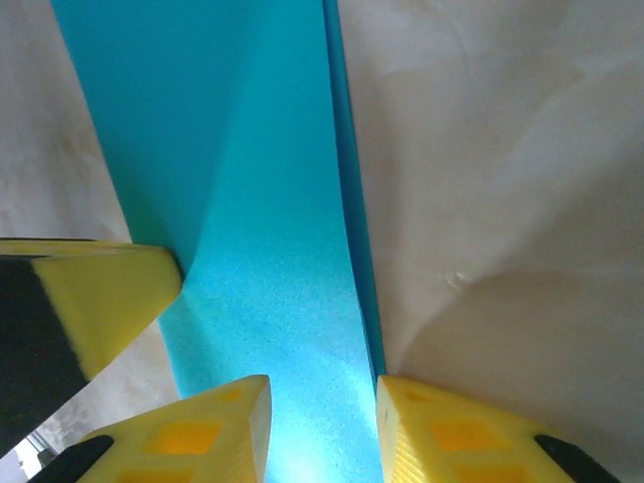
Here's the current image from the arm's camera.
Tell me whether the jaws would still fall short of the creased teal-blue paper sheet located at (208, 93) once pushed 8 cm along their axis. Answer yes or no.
no
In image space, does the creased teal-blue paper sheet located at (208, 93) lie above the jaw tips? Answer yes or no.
yes
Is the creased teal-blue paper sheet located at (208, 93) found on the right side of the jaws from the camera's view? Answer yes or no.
no
